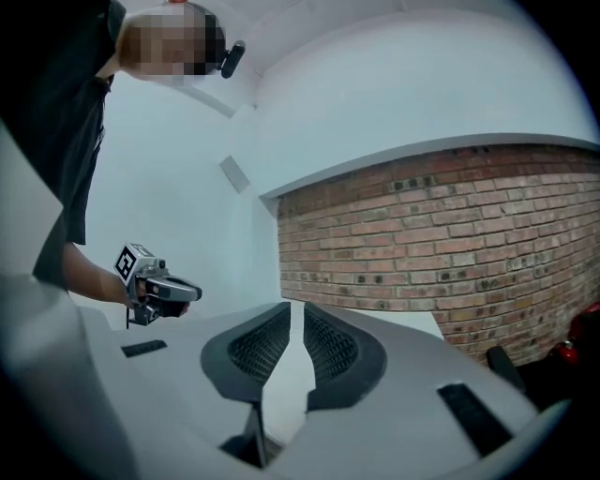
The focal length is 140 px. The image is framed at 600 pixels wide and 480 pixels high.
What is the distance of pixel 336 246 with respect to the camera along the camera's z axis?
714 millimetres

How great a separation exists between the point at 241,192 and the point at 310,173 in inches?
19.35

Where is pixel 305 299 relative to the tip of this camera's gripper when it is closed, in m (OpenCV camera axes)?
(0.055, 0.320, 0.676)

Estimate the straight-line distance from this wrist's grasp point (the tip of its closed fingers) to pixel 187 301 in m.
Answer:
0.233

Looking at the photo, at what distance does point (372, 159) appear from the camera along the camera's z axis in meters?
0.541

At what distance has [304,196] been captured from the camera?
85.7cm

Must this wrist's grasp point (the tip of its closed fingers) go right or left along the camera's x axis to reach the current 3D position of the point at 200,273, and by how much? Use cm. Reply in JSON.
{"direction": "left", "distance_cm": 52.2}

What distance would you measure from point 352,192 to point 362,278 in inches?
17.14

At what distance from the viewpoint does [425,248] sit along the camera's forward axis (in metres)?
0.476

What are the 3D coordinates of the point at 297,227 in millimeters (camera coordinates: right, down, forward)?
(4, -53, 863)

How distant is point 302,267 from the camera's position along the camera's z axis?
0.817 meters

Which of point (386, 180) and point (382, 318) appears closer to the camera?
point (382, 318)

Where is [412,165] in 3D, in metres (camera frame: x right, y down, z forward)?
(0.543, -0.333, 0.517)

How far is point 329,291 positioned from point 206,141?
121.2 centimetres

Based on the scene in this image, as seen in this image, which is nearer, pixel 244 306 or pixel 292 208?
pixel 244 306

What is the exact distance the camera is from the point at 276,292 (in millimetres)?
878

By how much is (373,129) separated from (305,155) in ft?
1.157

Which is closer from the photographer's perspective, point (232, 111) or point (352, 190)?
point (352, 190)

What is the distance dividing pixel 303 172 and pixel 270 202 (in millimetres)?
346

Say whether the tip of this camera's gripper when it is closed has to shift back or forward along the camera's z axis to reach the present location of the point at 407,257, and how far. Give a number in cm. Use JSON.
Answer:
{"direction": "forward", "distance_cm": 41.0}

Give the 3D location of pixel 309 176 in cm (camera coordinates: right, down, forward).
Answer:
(6.6, -30.2, 68.7)

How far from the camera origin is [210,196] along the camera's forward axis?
0.767 m

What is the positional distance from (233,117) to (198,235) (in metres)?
0.877

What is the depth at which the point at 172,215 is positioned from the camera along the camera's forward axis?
58.9 centimetres

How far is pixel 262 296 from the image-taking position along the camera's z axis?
795 millimetres

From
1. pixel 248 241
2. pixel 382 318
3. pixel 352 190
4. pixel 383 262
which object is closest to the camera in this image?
pixel 382 318

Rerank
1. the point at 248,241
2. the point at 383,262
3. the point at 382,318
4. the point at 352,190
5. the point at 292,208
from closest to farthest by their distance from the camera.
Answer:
the point at 382,318 < the point at 383,262 < the point at 352,190 < the point at 248,241 < the point at 292,208
